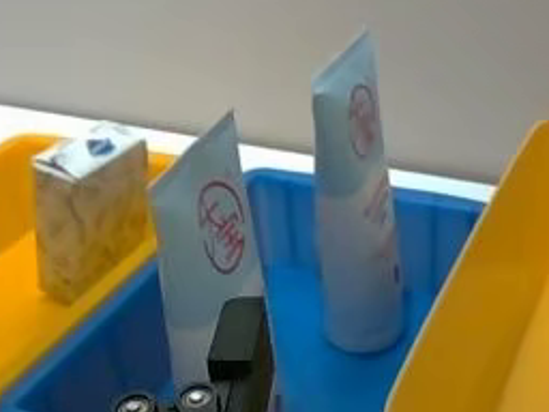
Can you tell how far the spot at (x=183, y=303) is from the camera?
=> 31.8 centimetres
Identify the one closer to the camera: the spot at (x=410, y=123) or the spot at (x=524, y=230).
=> the spot at (x=524, y=230)
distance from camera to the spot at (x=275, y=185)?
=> 50.5 centimetres
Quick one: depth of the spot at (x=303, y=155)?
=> 68.8 centimetres
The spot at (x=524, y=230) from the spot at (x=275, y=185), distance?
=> 15.0 centimetres
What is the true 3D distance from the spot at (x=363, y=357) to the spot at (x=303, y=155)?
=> 26.8 centimetres
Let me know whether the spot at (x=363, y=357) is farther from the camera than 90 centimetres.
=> no
